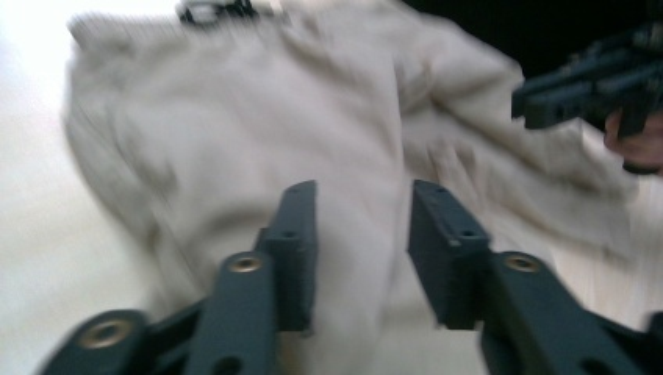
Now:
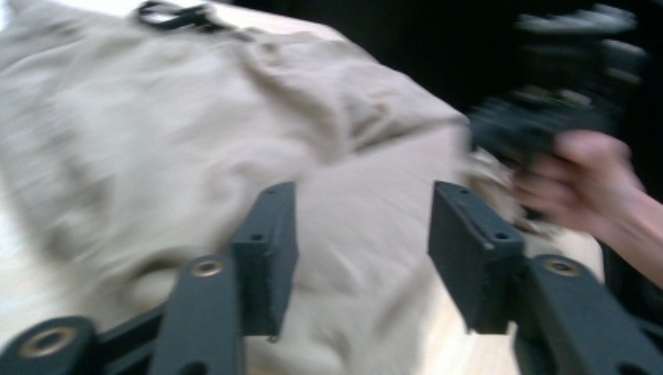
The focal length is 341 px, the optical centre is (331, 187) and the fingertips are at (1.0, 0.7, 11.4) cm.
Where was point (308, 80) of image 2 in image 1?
[353, 60]
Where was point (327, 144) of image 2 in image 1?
[374, 117]
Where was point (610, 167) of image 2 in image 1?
out of view
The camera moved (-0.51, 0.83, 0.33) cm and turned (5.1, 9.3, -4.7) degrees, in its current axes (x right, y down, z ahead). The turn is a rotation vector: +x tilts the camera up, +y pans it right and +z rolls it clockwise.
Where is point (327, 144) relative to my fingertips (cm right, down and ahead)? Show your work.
Match in image 1: (374, 117)
Lens distortion: small
With the camera's turn undone = (374, 117) rotated by (-5.1, -9.3, 4.7) degrees = (322, 150)
Parallax in y = 150 − 144 = 6 px, too small to triangulate
Depth by eye ≈ 29.0 cm
Right of the camera = (x − centre x) × depth ÷ focal length = (327 − 331) × 29.0 ÷ 341 = -0.3 cm
Down from the camera = (y − centre y) × depth ÷ focal length = (144 − 187) × 29.0 ÷ 341 = -3.7 cm
From the fingertips = (right, down, depth) − fingertips = (-0.3, -3.7, 29.0) − (1.0, 0.7, 11.4) = (-1.3, -4.4, 17.6) cm
Is that point where the fingertips would close? no
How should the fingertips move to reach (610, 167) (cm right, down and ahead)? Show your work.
Match in image 1: out of view, so can't triangulate
Depth by eye ≈ 26.6 cm
Right of the camera ≈ 22.0 cm
Down from the camera ≈ -1.6 cm
From the fingertips = (right, down, depth) − fingertips = (22.0, -1.6, 26.6) − (1.0, 0.7, 11.4) = (21.0, -2.3, 15.2) cm
Is that point where the fingertips would close? no
